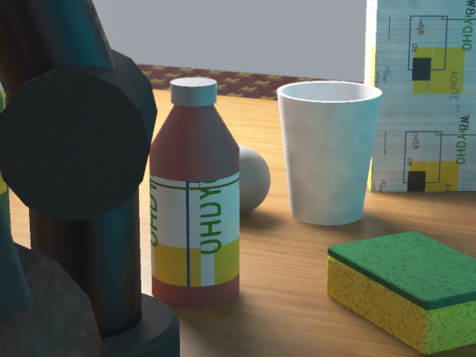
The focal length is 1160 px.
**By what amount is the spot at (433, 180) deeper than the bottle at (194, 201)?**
0.274 m.

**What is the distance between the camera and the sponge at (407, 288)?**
0.697 m.

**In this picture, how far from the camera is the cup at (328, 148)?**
0.903 m.

